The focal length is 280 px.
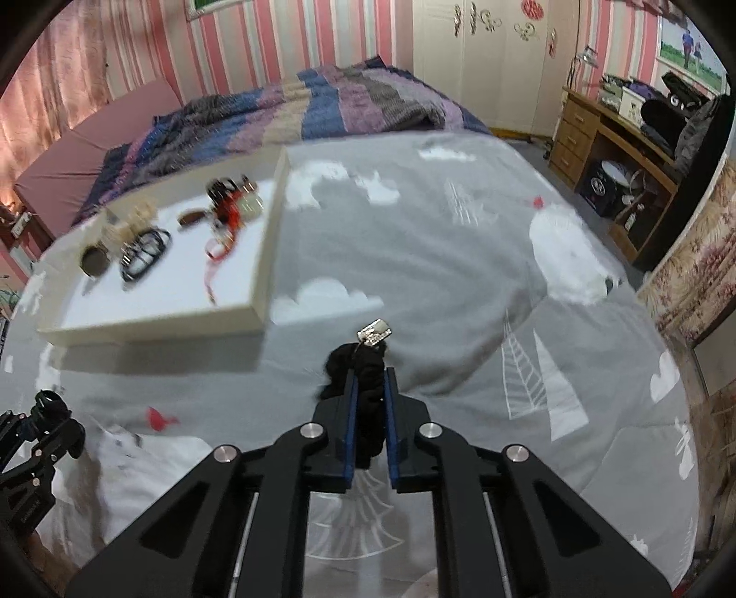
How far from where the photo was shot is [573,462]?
0.418ft

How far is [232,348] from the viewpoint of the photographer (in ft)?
0.61

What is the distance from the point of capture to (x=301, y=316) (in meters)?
0.20

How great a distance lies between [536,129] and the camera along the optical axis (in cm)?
203.8

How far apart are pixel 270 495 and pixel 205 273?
9.13 inches

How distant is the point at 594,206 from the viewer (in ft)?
4.92

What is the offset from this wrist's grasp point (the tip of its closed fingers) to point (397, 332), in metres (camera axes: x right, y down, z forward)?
(0.018, -0.016, 0.060)

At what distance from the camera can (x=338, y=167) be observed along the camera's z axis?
1.028 ft

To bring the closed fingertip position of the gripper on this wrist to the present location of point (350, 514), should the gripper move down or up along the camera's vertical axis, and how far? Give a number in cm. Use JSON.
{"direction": "down", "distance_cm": 8.1}

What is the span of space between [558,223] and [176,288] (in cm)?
39.3

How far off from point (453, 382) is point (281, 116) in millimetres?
1365

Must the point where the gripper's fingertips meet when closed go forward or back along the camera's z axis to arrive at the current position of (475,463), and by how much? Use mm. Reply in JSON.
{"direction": "back", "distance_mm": 72}

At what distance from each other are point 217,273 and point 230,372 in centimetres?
10.0

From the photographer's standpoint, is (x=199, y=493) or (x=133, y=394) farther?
(x=133, y=394)

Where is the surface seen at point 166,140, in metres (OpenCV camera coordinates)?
(-1.187, -0.944, 1.139)

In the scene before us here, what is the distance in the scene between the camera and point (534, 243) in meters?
0.23

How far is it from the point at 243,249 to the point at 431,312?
0.581 feet

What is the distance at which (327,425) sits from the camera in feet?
0.26

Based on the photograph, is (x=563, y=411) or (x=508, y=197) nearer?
(x=563, y=411)

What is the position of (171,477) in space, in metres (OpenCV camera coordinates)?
(-0.133, 0.118, 0.128)

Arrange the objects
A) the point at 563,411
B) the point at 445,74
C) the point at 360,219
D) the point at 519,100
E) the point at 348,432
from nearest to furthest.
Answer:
1. the point at 348,432
2. the point at 563,411
3. the point at 360,219
4. the point at 445,74
5. the point at 519,100

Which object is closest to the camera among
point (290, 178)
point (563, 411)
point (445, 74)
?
point (563, 411)

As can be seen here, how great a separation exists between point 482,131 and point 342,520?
123.2 centimetres

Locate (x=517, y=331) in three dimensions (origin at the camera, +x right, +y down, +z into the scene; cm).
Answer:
(10.8, 2.1, 18.7)

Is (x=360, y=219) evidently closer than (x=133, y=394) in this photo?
No

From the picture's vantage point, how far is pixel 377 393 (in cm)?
10.9

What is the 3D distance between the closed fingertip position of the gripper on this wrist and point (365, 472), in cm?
6.0
